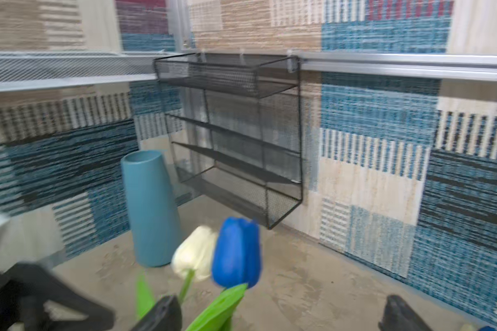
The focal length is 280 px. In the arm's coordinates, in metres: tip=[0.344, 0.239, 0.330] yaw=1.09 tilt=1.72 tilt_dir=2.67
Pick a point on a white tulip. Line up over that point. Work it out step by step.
White tulip: pixel (194, 253)
Spot straight below the gripper: below the image
Gap right in the image ≈ -0.072 m
Gap up in the image ≈ 0.125 m
Image right, in the arm's axes = (cos(yaw), sin(yaw)) = (cos(1.09), sin(1.09)) = (0.462, 0.887)
Image up, in the arm's axes = (-sin(yaw), cos(yaw)) = (-0.887, 0.462)
Move = gap right * image right + gap up * image up = -0.072 * (0.462, 0.887) + 0.125 * (-0.887, 0.462) = (-0.144, -0.006) m
Target = tip + move = (0.344, 0.239) + (-0.144, -0.006) = (0.200, 0.233) m
Distance to move = sqrt((-0.144)^2 + (-0.006)^2) = 0.144 m
Lined up to begin with (within 0.02 m)? 0.144 >= 0.02, so no
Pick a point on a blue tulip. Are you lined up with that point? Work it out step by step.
Blue tulip: pixel (237, 250)
Spot straight below the gripper: below the image
Gap right in the image ≈ -0.027 m
Gap up in the image ≈ 0.077 m
Image right, in the arm's axes = (cos(yaw), sin(yaw)) = (cos(1.09), sin(1.09)) = (0.462, 0.887)
Image up, in the arm's axes = (-sin(yaw), cos(yaw)) = (-0.887, 0.462)
Move = gap right * image right + gap up * image up = -0.027 * (0.462, 0.887) + 0.077 * (-0.887, 0.462) = (-0.081, 0.012) m
Target = tip + move = (0.344, 0.239) + (-0.081, 0.012) = (0.263, 0.251) m
Distance to move = sqrt((-0.081)^2 + 0.012^2) = 0.082 m
Lined up (within 0.02 m)? 0.082 >= 0.02, so no
